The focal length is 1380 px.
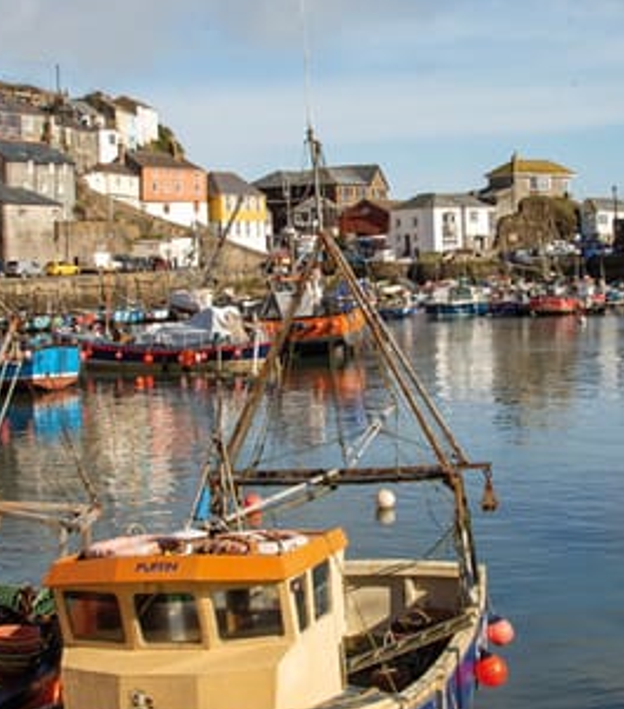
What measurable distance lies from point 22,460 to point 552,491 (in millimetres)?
16155

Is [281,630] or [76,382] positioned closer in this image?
[281,630]

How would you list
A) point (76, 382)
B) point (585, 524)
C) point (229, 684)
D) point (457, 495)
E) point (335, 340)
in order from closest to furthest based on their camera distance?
point (229, 684)
point (457, 495)
point (585, 524)
point (76, 382)
point (335, 340)

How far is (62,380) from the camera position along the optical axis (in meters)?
57.6

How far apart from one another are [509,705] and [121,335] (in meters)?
56.7

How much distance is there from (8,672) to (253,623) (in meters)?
3.88

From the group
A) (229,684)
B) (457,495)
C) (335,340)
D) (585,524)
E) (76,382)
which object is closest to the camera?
(229,684)

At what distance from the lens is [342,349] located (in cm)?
7356

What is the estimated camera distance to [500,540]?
89.8 feet

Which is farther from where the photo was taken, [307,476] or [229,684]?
[307,476]

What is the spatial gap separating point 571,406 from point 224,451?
34646 mm

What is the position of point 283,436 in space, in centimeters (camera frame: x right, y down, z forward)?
(-91, 260, 4359)

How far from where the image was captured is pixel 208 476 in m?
16.9

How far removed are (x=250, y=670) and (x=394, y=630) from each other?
556cm

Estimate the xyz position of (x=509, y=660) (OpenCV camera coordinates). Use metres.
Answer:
(2.71, 4.23, 19.46)

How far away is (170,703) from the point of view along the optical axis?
11.4m

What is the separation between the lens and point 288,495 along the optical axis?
1686 cm

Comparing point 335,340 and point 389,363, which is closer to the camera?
point 389,363

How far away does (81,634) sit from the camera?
12.0m

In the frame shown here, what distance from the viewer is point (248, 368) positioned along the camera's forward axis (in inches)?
2456

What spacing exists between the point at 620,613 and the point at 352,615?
20.9 feet

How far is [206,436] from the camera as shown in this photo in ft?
148

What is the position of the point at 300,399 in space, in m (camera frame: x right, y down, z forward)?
(-0.49, 1.76, 54.53)
